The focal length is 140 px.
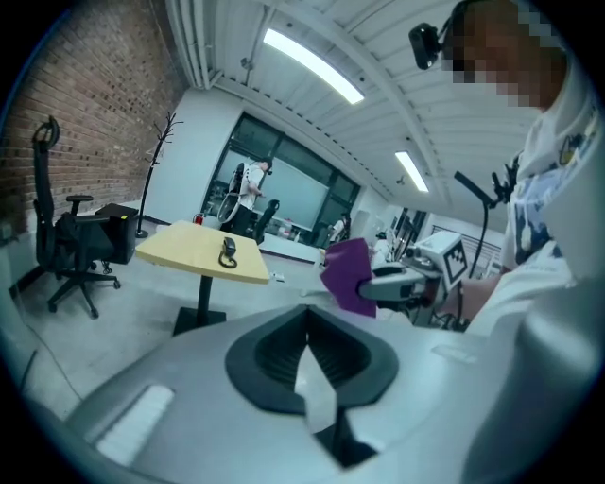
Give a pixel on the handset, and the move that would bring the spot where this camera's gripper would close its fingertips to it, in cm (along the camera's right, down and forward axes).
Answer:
[228,248], offset (-39.3, 1.5, 56.3)

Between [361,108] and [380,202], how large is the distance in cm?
314.5

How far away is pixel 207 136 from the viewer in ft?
6.304

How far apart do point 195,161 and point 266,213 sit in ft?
5.327

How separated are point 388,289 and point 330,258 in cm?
9.1

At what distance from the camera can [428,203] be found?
3223 mm

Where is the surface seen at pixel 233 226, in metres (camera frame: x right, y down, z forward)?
(-1.016, -0.123, 1.944)

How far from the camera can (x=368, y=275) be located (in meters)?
0.181

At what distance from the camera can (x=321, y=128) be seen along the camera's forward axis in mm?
2516

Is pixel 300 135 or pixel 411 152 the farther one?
pixel 300 135

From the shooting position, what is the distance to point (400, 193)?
3.695 m

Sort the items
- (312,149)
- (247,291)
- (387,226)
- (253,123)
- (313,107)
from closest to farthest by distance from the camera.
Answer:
(247,291) < (313,107) < (253,123) < (312,149) < (387,226)

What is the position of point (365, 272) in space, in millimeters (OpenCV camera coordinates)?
(84, 52, 181)

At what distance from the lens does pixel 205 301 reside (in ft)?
2.679

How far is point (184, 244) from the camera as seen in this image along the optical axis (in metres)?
0.605

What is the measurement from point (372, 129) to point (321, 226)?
2.535 metres

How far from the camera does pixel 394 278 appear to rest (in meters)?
0.170

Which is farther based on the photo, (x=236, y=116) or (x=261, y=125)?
(x=261, y=125)
